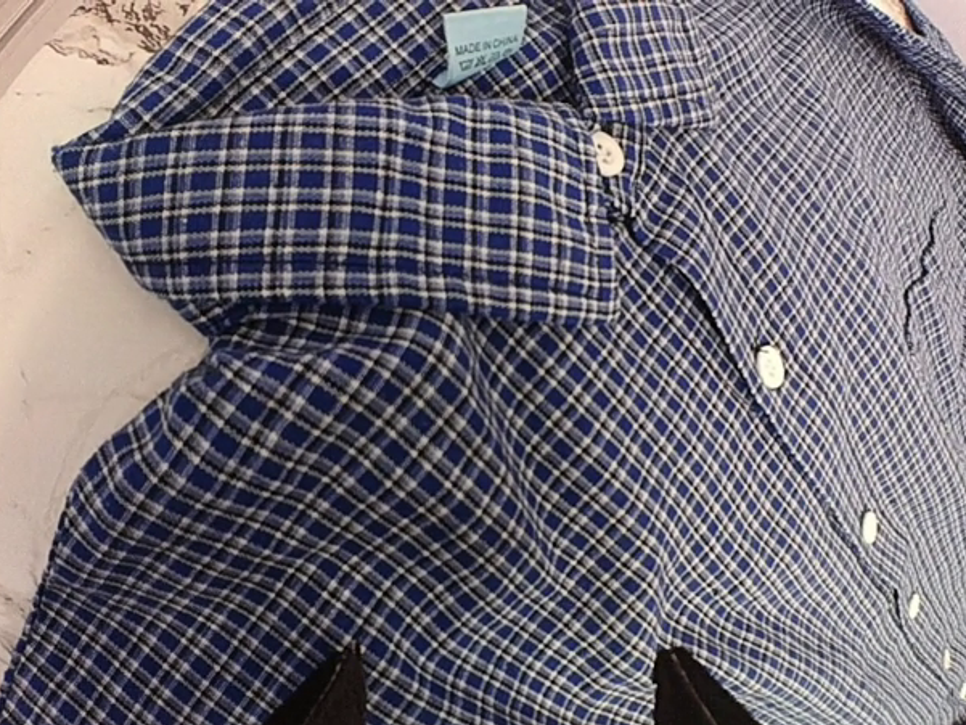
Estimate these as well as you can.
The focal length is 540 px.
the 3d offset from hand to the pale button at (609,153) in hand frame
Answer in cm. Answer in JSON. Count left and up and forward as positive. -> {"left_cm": -2.8, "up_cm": 9.1, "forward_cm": 8.9}
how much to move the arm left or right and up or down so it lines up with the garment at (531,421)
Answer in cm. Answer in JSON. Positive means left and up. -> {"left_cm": -0.5, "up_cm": 2.8}
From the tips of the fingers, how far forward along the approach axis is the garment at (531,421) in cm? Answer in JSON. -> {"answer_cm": 5.3}
